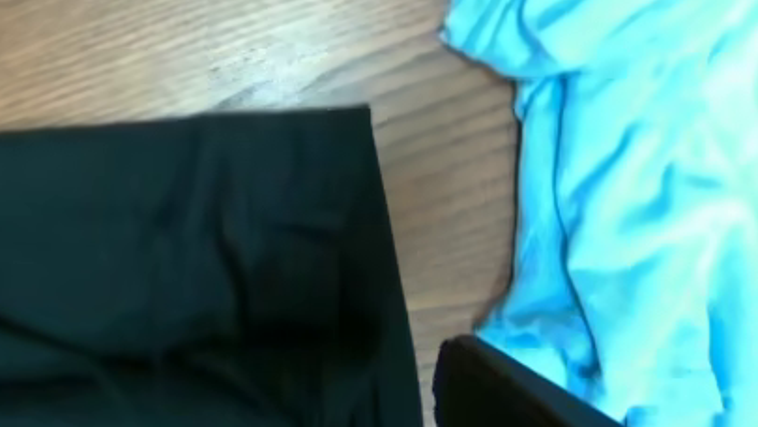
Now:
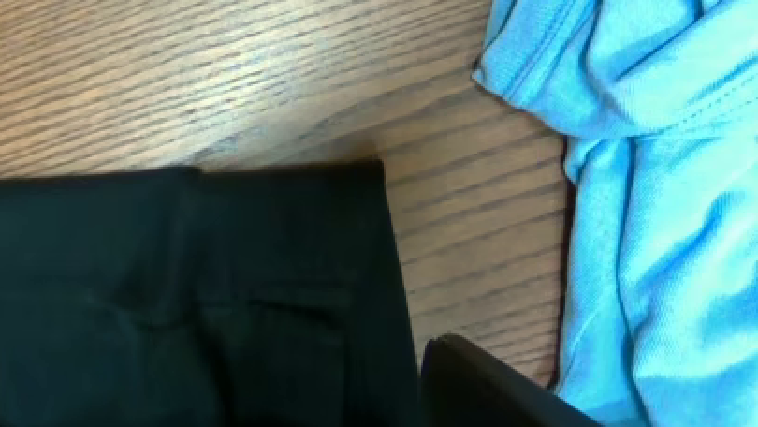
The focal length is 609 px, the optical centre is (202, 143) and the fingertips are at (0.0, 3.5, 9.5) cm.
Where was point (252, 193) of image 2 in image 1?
[262, 135]
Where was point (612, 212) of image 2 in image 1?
[549, 141]
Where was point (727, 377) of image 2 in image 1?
[638, 267]
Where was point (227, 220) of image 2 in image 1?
[243, 157]
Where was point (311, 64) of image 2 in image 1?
[313, 30]
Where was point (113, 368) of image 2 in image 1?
[148, 281]
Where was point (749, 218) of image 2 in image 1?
[652, 140]
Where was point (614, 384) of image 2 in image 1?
[554, 277]
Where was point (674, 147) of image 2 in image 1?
[592, 83]
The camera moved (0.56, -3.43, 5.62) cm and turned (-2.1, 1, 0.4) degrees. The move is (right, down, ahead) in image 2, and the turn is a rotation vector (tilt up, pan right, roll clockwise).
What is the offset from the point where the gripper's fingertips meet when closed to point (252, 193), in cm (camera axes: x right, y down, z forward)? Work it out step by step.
Match in image 1: (262, 135)
Lens distortion: small
With the camera's turn undone = (262, 135) rotated by (2.1, -1, -0.4) degrees = (251, 112)
Shift in y = 112 - 193 = -81 px
Pixels from centre = 112 - 143 = -31 px
Depth = (focal length * move down - pixels from centre * move ahead) / shift = (609 * (-3.43) - (-31) * 5.62) / (-81) = (-2088.87 - (-174.22)) / (-81) = -1914.65 / (-81) = 23.6 cm
Right of the camera = (x - centre x) * depth / focal length = (252 - 202) * 23.6 / 609 = 1.9 cm
Down from the camera = (y - centre y) * depth / focal length = (193 - 143) * 23.6 / 609 = 1.9 cm
From the fingertips = (right, down, depth) - fingertips = (1.9, 1.9, 23.6) - (0.0, 3.5, 9.5) = (1.9, -1.6, 14.1) cm
Between the fingers? no
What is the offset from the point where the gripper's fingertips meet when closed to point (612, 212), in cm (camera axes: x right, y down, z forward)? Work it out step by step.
Match in image 1: (549, 141)
Lens distortion: small
With the camera's turn undone = (549, 141) rotated by (2.1, -1, -0.4) degrees = (535, 116)
Shift in y = 116 - 212 = -96 px
Pixels from centre = 116 - 143 = -27 px
Depth = (focal length * move down - pixels from centre * move ahead) / shift = (609 * (-3.43) - (-27) * 5.62) / (-96) = (-2088.87 - (-151.74)) / (-96) = -1937.13 / (-96) = 20.2 cm
Right of the camera ≈ 13.8 cm
Down from the camera ≈ 2.3 cm
From the fingertips = (right, down, depth) - fingertips = (13.8, 2.3, 20.2) - (0.0, 3.5, 9.5) = (13.8, -1.2, 10.7) cm
Between the fingers? no
